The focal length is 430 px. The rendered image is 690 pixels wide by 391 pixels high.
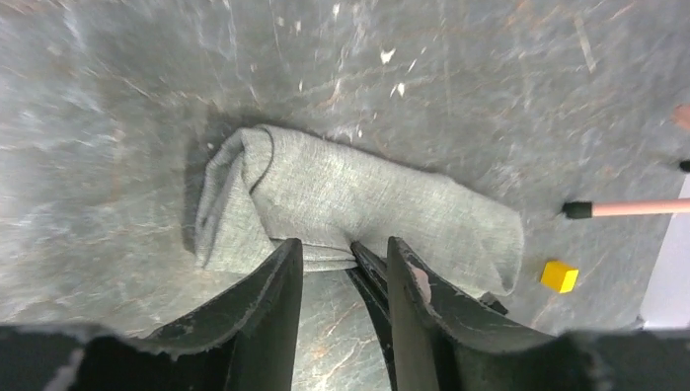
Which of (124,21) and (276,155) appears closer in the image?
(124,21)

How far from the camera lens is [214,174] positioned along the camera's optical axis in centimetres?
23.1

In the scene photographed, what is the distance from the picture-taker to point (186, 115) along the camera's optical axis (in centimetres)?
21.6

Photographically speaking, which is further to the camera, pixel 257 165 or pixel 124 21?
pixel 257 165

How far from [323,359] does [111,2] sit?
265 mm

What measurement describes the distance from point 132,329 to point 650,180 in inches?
24.70

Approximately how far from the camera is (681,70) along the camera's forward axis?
0.517 meters

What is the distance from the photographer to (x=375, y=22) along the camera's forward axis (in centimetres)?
25.9

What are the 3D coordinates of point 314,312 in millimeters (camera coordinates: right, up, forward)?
(-22, -83, 304)

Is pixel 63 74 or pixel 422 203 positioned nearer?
pixel 63 74

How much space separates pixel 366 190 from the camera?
0.910 feet

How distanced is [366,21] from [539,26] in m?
0.173

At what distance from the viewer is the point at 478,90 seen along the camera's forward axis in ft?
1.074

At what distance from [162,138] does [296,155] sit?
0.070 meters

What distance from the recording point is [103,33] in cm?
18.6

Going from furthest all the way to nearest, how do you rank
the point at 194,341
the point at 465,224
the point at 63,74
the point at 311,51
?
1. the point at 465,224
2. the point at 311,51
3. the point at 63,74
4. the point at 194,341

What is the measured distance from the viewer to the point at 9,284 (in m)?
0.196

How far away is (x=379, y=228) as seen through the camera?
0.295 m

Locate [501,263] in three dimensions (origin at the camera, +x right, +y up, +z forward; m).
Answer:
(0.129, -0.055, 0.349)

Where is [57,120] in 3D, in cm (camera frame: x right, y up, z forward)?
(-12.7, 3.3, 18.7)

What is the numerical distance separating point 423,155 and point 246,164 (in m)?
0.144

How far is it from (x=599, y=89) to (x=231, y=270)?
1.309 ft

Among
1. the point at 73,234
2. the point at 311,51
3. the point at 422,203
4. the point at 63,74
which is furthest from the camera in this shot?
the point at 422,203
